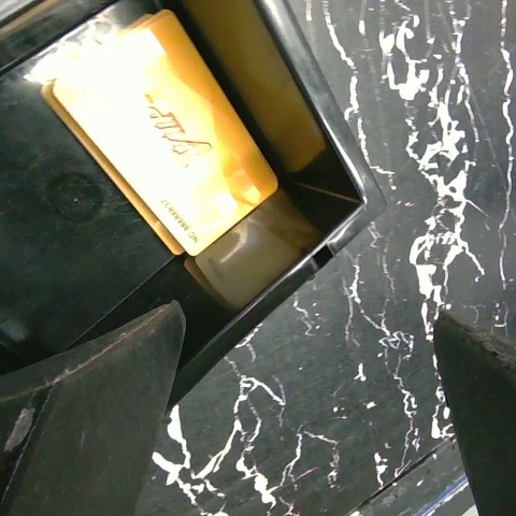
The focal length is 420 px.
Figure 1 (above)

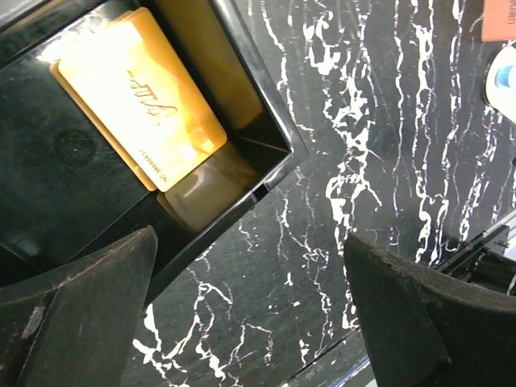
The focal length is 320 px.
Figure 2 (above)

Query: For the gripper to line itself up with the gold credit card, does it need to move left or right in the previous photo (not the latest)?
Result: Left
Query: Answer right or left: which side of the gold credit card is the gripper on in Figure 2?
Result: Right
